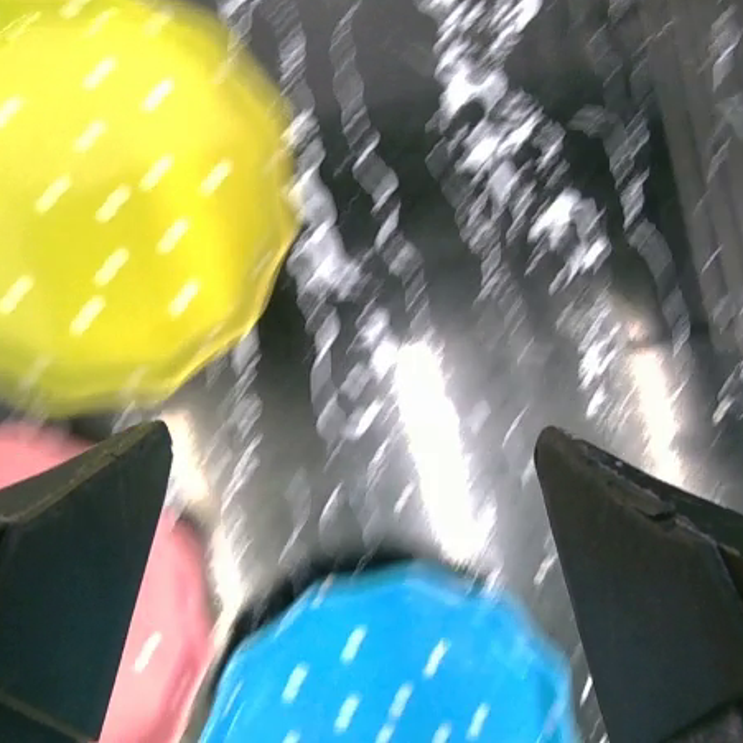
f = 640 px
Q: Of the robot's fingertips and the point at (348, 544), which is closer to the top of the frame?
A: The robot's fingertips are nearer the top of the frame than the point at (348, 544).
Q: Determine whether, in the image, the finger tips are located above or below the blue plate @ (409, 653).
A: The finger tips appear above the blue plate @ (409, 653) in the image.
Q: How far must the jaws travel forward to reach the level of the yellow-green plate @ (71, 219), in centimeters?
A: Approximately 16.4 centimeters.
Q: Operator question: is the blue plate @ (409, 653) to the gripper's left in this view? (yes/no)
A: No
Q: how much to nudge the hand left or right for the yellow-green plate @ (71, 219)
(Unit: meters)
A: Should be 0.138 meters left.
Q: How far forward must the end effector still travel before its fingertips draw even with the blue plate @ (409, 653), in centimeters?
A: 1.7 centimeters more.
